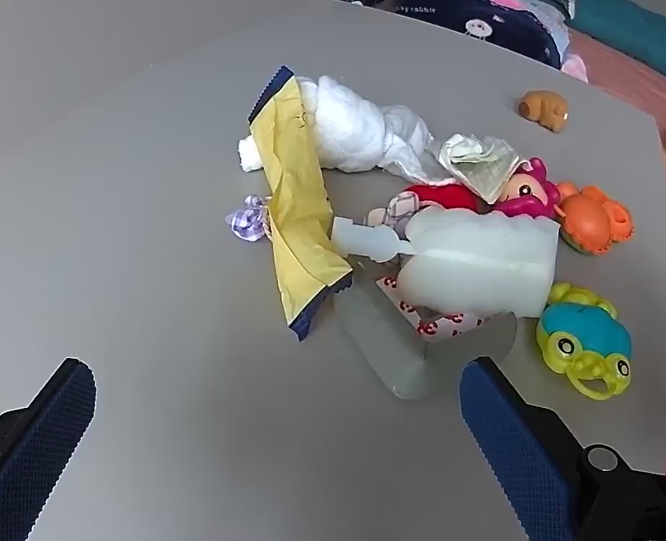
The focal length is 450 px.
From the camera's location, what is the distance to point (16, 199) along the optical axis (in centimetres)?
24.7

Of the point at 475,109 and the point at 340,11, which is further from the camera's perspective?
the point at 340,11

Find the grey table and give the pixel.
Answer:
(148, 511)

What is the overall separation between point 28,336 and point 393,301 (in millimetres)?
180

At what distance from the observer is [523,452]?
0.261 ft

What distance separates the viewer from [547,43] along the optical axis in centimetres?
62.1

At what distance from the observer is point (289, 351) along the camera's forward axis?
200 mm

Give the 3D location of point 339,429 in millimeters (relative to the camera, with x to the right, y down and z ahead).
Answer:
(4, 66, 178)

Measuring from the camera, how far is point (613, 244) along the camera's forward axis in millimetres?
268

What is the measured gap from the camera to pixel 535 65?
46.0 centimetres

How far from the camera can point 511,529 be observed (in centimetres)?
15.3

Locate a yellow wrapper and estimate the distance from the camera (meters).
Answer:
(297,193), 0.205 meters

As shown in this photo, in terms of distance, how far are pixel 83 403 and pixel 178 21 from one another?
42.1 cm

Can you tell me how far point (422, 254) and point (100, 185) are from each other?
0.207 m

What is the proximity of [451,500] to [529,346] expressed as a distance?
9.0 cm

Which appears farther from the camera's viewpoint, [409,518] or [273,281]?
[273,281]

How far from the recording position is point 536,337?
20.3cm

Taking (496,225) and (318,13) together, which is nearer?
(496,225)

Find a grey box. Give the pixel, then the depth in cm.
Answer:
(394, 345), 17.5 cm

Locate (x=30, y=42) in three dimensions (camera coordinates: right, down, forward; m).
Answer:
(-0.235, -0.181, 0.260)

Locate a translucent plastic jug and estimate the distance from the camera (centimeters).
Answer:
(466, 258), 20.0 centimeters
